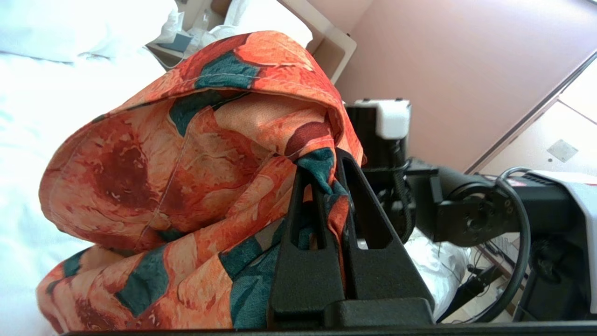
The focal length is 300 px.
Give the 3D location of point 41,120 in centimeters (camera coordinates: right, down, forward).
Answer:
(-47.5, -9.8, 55.2)

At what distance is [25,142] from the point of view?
49.8 cm

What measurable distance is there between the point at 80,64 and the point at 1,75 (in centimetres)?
20.3

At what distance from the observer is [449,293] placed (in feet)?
3.913

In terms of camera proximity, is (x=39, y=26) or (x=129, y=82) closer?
(x=39, y=26)

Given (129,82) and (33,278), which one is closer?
(33,278)

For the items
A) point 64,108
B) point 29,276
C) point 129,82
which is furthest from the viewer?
point 129,82

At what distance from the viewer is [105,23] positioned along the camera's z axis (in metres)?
0.779

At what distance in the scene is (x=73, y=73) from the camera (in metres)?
0.717

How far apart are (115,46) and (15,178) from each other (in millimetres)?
566

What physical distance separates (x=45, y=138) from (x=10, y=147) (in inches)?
2.16

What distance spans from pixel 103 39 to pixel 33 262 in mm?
657

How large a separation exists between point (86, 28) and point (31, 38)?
0.124m

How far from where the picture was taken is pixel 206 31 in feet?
5.646

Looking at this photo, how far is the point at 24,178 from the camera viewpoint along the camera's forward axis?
45.1 centimetres

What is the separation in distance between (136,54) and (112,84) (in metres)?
0.271

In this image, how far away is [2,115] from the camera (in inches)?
20.17

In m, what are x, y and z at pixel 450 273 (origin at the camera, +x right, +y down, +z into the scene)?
(0.640, 0.423, 1.271)

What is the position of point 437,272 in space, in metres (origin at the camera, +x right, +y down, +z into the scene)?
(0.538, 0.389, 1.175)

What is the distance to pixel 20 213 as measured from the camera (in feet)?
1.352

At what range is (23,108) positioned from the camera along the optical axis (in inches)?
21.65

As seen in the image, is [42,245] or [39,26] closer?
[42,245]

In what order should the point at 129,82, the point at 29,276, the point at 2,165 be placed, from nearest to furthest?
the point at 29,276
the point at 2,165
the point at 129,82
